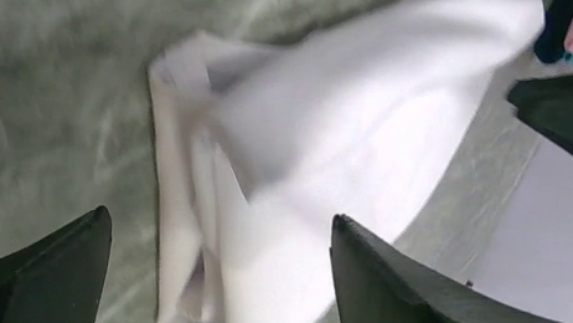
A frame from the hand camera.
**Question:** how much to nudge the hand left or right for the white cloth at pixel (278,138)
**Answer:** Right: 19 millimetres

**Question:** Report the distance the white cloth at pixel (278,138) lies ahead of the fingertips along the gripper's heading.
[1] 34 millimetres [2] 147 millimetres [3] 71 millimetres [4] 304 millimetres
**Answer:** [1] 34 millimetres

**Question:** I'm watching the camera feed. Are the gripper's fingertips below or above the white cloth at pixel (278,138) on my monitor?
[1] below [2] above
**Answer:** [1] below

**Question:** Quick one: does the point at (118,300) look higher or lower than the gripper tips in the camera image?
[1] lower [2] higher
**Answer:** [1] lower

